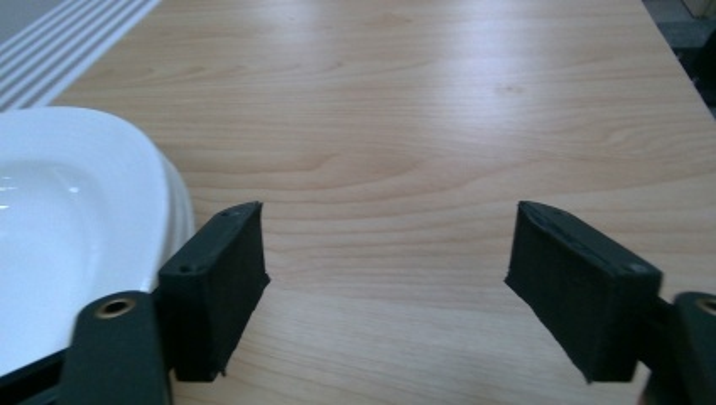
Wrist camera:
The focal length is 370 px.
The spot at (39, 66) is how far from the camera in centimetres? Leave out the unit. 34.9
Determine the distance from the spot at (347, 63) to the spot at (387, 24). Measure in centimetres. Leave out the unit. 5.8
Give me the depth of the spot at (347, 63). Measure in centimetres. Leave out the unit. 27.2
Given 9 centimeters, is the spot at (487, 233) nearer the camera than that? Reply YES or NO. NO
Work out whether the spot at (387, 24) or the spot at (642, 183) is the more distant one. spot at (387, 24)
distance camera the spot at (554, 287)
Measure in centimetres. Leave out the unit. 8.1
